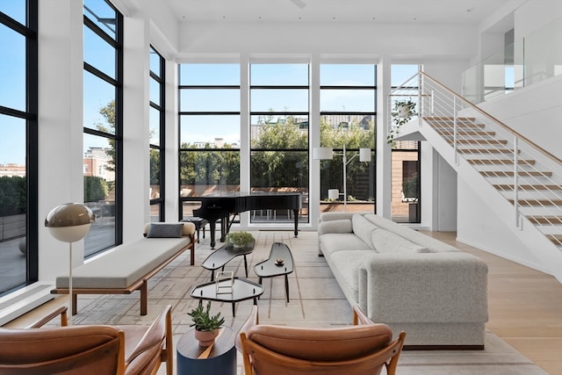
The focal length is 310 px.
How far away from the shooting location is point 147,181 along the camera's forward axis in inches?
247

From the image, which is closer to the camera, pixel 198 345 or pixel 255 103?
pixel 198 345

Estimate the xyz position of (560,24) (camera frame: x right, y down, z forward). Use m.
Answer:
(4.18, -2.44, 4.61)

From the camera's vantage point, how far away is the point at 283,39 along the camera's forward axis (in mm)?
8148

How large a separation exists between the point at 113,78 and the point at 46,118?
222 centimetres

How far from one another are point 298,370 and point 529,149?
5966mm

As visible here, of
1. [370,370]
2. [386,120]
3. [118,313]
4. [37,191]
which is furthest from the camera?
[386,120]

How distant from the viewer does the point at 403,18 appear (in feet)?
25.9

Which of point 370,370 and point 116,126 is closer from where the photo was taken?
point 370,370

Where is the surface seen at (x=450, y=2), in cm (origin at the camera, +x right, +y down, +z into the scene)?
(394, -432, 721)

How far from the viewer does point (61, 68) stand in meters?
4.01

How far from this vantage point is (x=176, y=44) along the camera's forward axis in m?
7.94

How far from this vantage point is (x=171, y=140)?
8.25 metres

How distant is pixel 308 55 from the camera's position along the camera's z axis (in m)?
8.27

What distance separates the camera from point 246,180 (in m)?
8.24

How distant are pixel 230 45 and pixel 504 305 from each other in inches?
311

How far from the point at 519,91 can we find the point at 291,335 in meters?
6.15

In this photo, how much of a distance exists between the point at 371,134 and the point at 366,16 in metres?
3.00

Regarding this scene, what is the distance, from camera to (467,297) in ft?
7.93

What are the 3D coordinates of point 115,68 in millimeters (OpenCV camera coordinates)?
(-3200, -2308, 5973)

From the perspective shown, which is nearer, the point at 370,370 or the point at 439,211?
the point at 370,370

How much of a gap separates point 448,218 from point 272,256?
6.23 metres

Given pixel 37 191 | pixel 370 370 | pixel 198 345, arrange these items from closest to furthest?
pixel 370 370 < pixel 198 345 < pixel 37 191
